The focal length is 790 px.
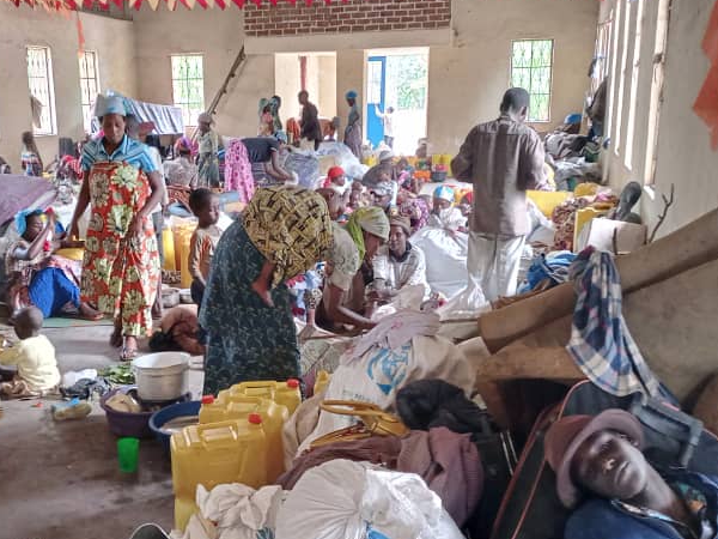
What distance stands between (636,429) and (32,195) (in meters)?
5.69

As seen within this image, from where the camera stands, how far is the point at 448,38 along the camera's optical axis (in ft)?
55.3

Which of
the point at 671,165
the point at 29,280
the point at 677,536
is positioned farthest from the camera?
the point at 29,280

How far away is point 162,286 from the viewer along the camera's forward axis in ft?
23.2

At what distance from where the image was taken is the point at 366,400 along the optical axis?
267 centimetres

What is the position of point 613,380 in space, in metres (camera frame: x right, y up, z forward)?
(0.62, -0.27, 2.01)

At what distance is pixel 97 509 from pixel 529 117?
49.0 ft

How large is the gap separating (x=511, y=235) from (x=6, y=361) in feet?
11.8

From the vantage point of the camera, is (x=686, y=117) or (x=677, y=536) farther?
(x=686, y=117)

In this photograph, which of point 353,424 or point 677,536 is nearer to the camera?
point 677,536

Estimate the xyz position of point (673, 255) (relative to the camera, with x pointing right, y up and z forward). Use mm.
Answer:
(818, 31, 2193)

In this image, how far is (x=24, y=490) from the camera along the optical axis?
3.48 m

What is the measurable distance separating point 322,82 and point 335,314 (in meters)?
20.1

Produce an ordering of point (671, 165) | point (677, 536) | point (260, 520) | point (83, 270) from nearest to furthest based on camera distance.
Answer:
point (677, 536) → point (260, 520) → point (671, 165) → point (83, 270)

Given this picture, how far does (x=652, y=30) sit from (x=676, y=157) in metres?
2.05

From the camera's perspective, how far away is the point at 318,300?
4.44m

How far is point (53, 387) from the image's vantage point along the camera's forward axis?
478cm

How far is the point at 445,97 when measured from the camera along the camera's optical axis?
676 inches

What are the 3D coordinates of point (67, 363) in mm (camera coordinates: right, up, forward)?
(-2074, -665, 5446)

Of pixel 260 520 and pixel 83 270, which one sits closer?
pixel 260 520

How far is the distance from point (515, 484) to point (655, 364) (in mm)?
489

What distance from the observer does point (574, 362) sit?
208 centimetres

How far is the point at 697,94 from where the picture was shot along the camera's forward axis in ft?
12.6
